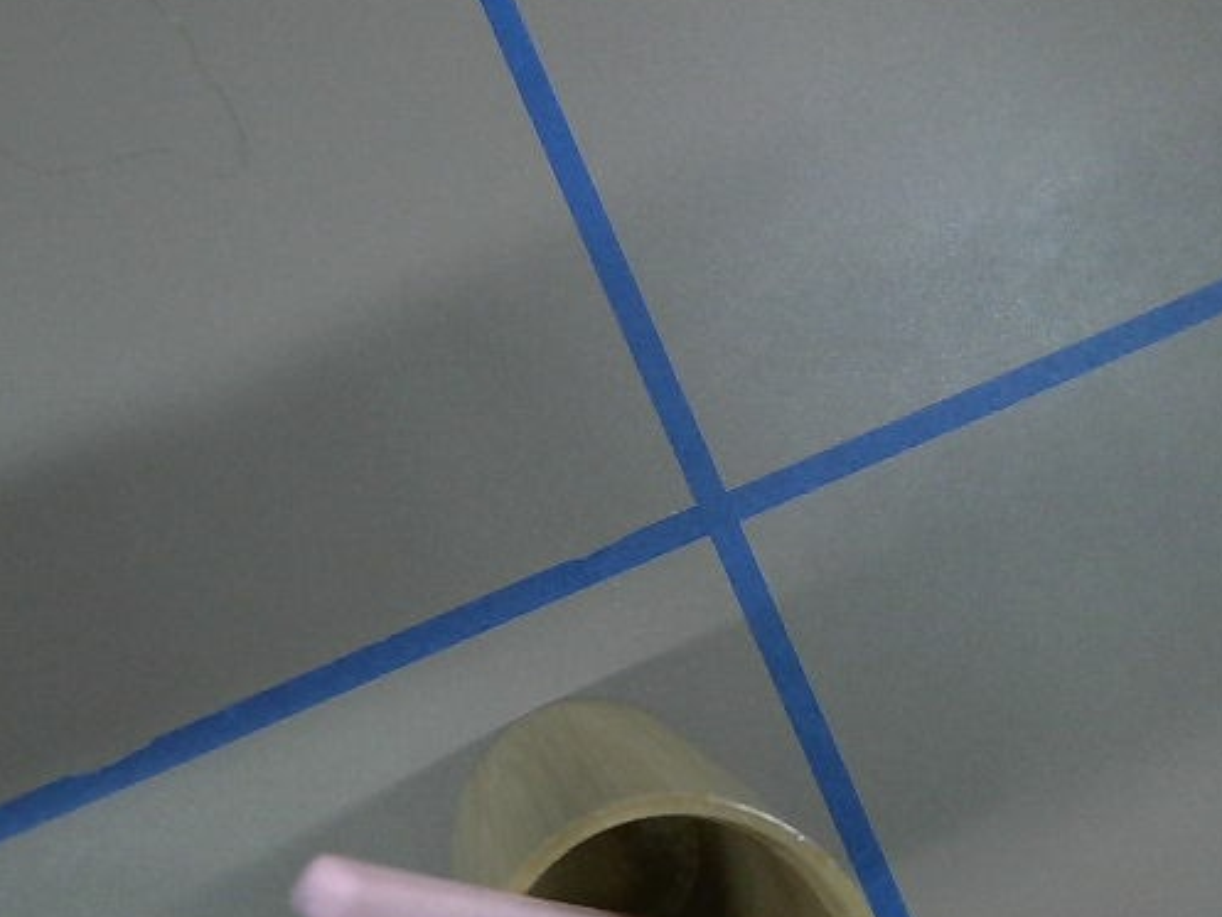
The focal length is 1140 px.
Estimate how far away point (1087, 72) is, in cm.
36.4
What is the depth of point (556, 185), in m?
0.347
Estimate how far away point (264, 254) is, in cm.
33.8
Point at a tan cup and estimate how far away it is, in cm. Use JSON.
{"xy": [591, 807], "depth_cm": 21.3}
